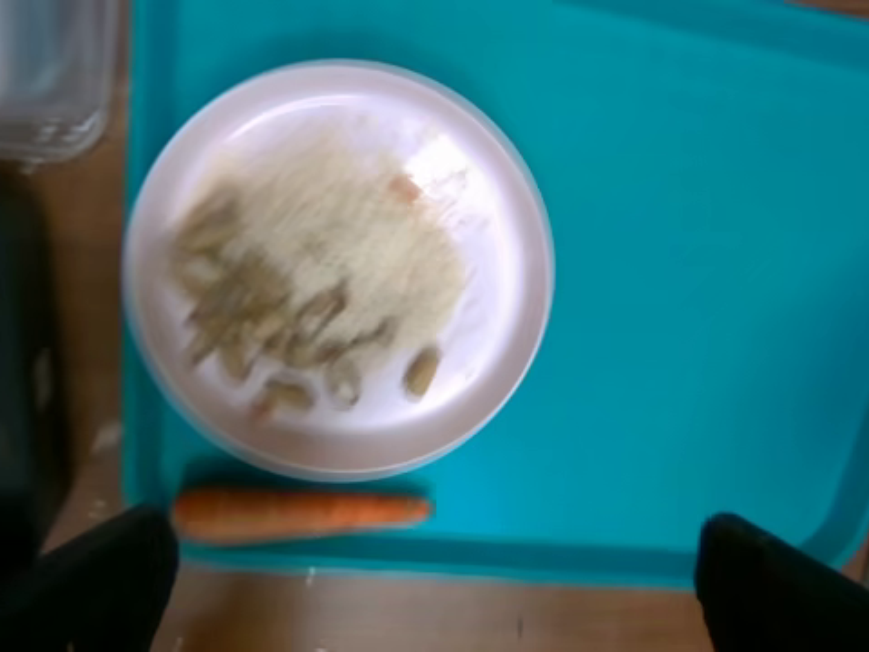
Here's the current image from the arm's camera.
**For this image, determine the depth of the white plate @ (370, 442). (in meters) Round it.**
about 0.29 meters

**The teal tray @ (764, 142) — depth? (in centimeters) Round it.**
about 29 centimeters

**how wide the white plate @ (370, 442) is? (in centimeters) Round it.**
about 19 centimeters

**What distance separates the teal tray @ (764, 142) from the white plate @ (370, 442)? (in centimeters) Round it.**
about 25 centimeters

